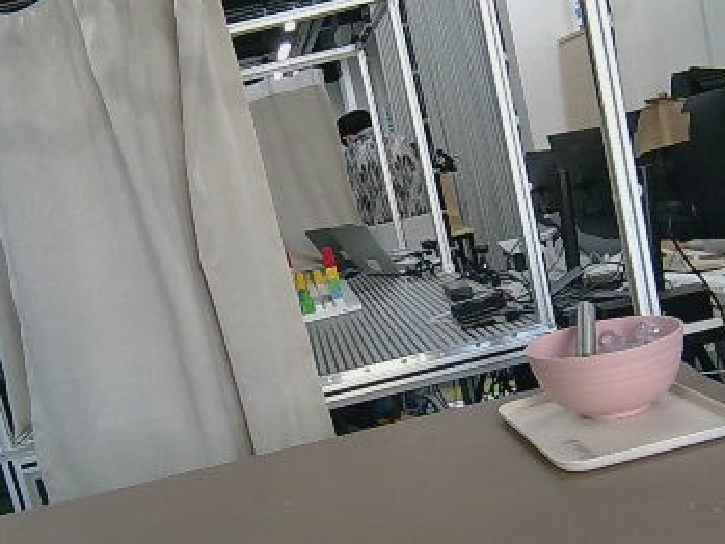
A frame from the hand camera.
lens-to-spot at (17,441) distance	2.09 m.
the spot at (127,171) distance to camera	1.93 m.
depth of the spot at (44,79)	1.93 m.
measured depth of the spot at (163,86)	1.94 m.
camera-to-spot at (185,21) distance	1.93 m.
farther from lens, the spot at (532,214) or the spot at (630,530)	The spot at (532,214).
